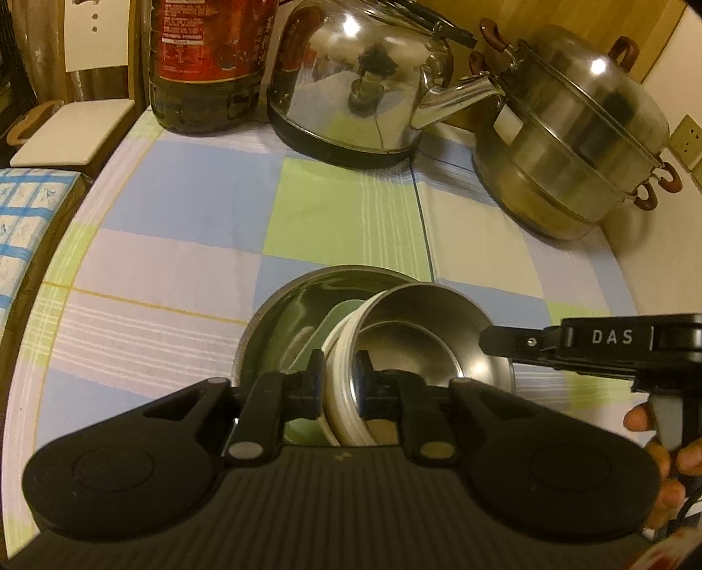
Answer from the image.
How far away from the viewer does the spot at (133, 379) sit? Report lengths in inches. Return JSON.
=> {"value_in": 8.2}
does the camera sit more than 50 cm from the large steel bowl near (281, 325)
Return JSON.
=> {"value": false}
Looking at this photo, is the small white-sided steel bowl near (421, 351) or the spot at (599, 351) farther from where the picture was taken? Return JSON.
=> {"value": "small white-sided steel bowl near (421, 351)"}
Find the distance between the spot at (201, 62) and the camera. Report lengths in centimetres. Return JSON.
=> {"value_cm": 27.9}
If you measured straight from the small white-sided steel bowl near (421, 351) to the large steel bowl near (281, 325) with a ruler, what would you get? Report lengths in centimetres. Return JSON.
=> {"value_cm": 10.4}
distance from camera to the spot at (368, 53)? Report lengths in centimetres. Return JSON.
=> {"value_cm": 29.6}
